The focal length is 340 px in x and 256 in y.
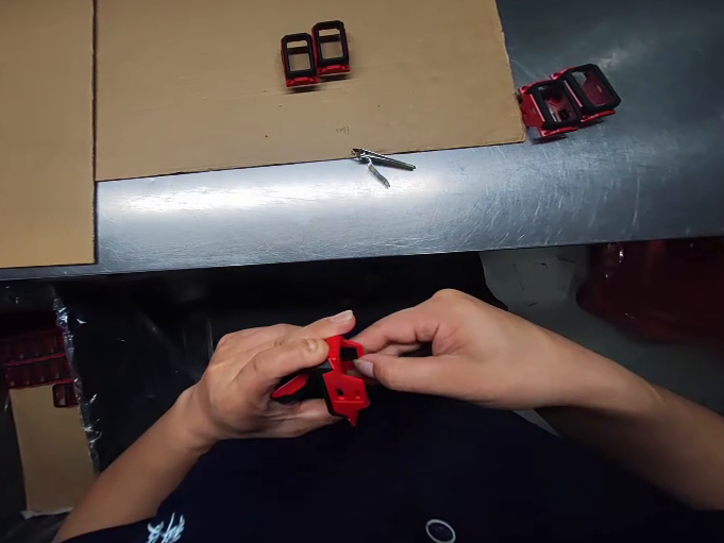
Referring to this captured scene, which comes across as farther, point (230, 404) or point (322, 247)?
point (322, 247)

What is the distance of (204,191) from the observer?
293mm

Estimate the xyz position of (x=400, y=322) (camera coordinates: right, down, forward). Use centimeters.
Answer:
(2.0, 3.8, 20.8)

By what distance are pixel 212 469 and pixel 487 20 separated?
660 mm

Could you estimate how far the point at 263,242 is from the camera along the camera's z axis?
30.3 cm

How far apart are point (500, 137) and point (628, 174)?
0.385 feet

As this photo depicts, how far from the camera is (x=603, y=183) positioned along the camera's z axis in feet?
1.12

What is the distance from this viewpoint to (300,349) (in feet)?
0.60

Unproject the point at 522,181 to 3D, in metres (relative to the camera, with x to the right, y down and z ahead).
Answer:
(0.140, -0.109, 0.329)

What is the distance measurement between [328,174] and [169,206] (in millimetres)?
160

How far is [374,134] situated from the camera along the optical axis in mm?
308

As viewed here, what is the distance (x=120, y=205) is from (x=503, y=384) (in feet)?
1.15

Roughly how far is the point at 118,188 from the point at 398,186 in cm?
27.4

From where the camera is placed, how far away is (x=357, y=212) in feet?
1.02

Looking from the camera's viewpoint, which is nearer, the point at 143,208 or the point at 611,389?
the point at 611,389

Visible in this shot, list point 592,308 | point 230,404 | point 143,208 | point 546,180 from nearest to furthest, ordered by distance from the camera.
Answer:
point 230,404, point 143,208, point 546,180, point 592,308

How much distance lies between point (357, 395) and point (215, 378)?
0.08 m

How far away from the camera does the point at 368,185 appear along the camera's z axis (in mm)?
312

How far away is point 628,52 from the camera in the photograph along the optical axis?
1.108 ft

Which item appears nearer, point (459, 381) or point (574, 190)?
point (459, 381)

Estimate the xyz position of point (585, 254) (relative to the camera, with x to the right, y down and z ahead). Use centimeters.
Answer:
(68.1, -8.3, 123.6)

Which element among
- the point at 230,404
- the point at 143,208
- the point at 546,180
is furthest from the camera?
the point at 546,180

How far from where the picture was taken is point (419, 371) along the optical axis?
0.644 ft
